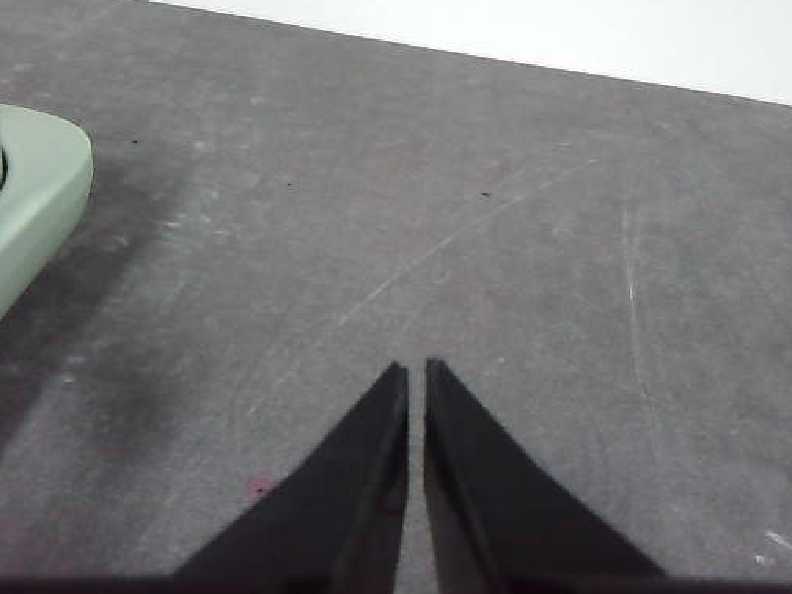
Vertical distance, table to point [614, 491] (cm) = 0.0
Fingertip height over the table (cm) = 12.9
